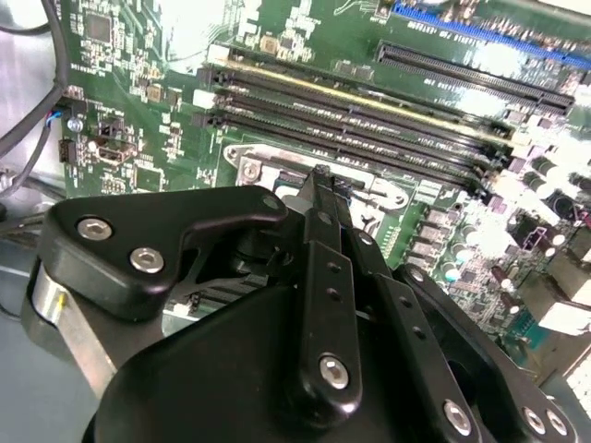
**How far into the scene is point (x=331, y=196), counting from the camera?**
14.3 cm

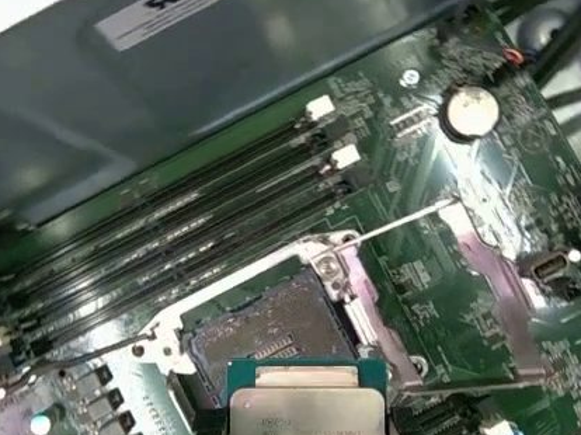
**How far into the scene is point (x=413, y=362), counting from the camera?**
21.9 cm

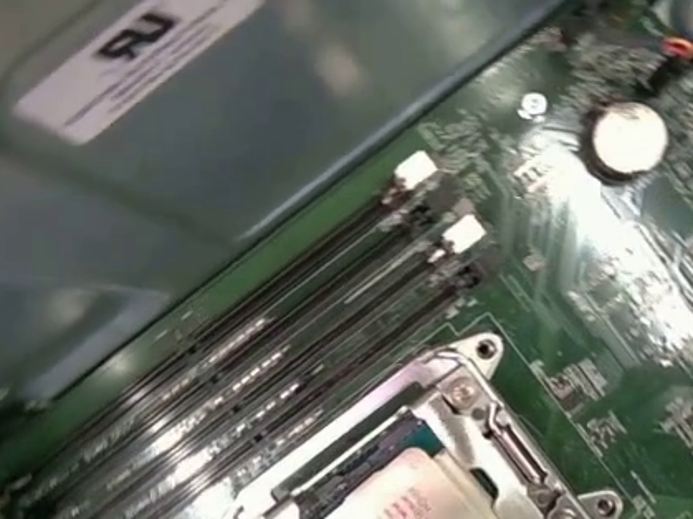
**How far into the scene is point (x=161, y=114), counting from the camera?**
9.5 cm

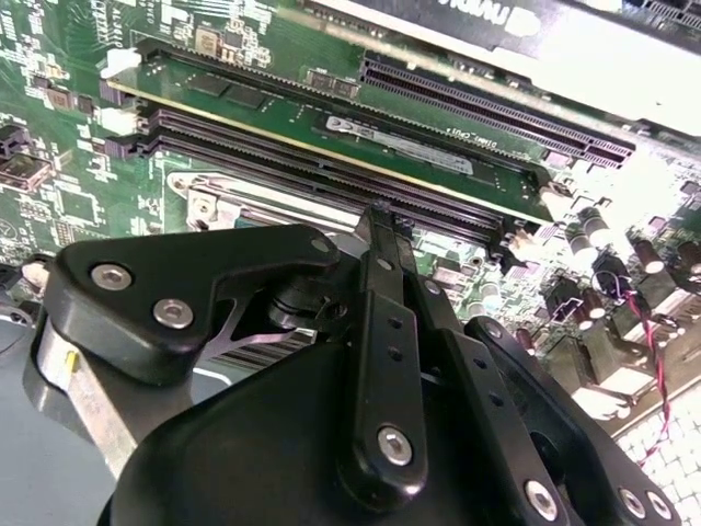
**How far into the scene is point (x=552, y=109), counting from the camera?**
13.5 cm

